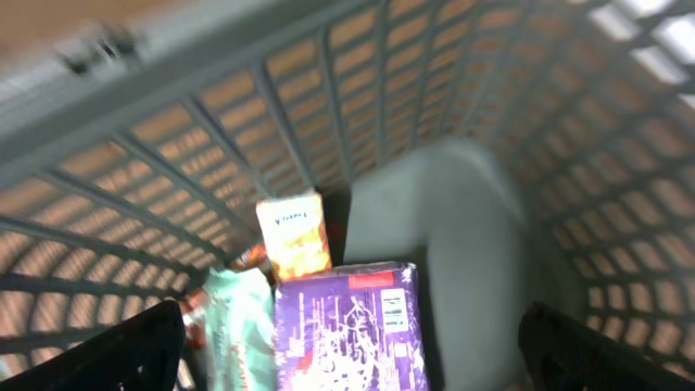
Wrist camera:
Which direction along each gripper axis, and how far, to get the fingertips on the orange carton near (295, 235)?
left: 4.8 cm; down: 9.9 cm; forward: 19.8 cm
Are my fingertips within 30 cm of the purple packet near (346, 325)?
yep
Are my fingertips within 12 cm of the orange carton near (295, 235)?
nope
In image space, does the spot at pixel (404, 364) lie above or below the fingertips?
below
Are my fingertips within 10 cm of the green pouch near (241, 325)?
nope
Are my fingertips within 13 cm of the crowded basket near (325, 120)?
nope
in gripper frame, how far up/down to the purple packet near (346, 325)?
down: 14.6 cm
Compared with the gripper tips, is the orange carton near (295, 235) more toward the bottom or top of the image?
top
